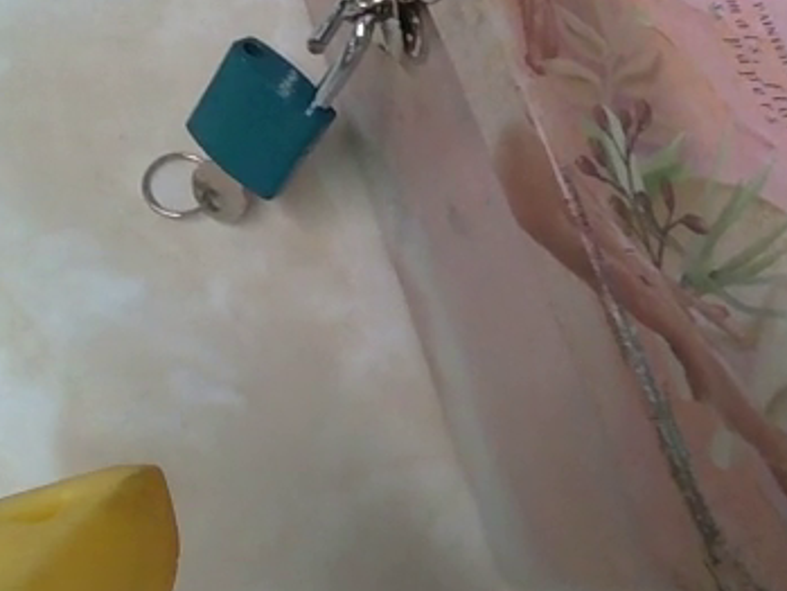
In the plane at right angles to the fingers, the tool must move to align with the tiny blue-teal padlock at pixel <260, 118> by 5.3 centimetres to the left and 0.6 centimetres up.
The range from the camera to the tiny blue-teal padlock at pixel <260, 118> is 17.6 centimetres.
